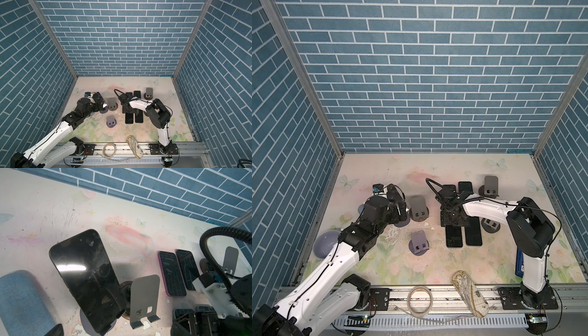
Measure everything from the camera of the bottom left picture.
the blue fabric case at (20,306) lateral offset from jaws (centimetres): 17.0 to the left
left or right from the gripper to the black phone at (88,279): left
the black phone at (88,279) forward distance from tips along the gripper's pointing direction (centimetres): 7.1
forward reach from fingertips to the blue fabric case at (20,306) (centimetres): 8.4
